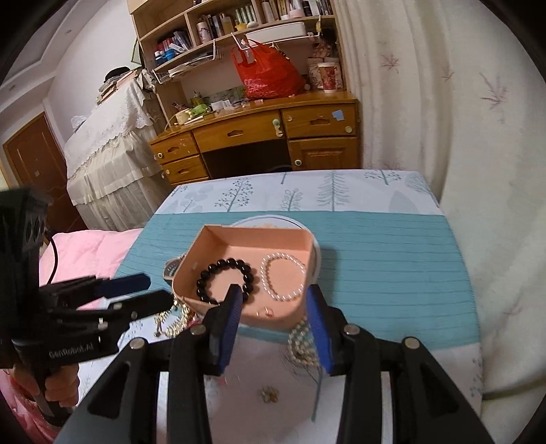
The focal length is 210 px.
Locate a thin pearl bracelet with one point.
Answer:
(283, 277)

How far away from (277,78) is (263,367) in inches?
43.67

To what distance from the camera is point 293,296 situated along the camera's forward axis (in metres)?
0.25

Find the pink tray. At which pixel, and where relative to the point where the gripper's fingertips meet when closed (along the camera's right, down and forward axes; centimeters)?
(253, 246), offset (-3.4, -1.9, 19.7)

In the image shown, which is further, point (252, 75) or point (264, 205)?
point (252, 75)

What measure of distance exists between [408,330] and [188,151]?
4.006 ft

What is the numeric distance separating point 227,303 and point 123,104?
1567mm

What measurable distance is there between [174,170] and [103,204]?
878 millimetres

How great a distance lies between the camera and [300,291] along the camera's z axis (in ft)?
0.84

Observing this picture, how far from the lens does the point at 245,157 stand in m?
1.31

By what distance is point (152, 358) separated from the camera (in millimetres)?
62

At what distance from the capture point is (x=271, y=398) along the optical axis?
17.2 centimetres

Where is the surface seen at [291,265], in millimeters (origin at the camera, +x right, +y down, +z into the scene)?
(25, 42, 290)

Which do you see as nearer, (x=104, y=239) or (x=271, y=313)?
(x=271, y=313)

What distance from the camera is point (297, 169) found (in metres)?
1.02

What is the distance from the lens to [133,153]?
104.0 cm

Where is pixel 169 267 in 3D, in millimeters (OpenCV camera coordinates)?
(-180, 56, 325)

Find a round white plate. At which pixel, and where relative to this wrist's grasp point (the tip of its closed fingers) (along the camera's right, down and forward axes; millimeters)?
[273, 220], offset (-2, -62, 238)

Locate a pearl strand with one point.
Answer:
[302, 342]

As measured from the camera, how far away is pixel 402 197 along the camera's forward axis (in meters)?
0.34

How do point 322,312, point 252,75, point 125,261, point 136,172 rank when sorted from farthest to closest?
point 136,172, point 252,75, point 125,261, point 322,312
